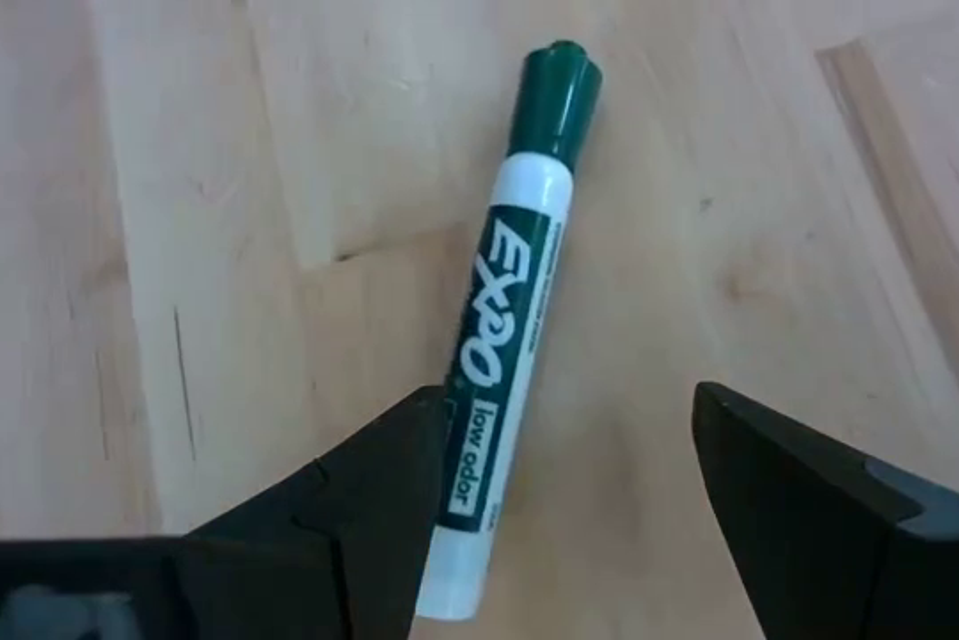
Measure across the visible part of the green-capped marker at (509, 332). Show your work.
True size: about 1.5 cm
Opposite edges: (462, 321), (538, 339)
Size in pixels = sqrt((538 - 462)^2 + (339 - 321)^2) = 78 px
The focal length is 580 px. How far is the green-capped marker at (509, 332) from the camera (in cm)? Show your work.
Depth = focal length * true size / size in pixels = 580 * 1.5 / 78 = 11.2 cm
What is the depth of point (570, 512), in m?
0.118
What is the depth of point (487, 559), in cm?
10.7
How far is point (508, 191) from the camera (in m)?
0.115
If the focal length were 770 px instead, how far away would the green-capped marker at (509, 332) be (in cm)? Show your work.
Depth = focal length * true size / size in pixels = 770 * 1.5 / 78 = 14.8 cm
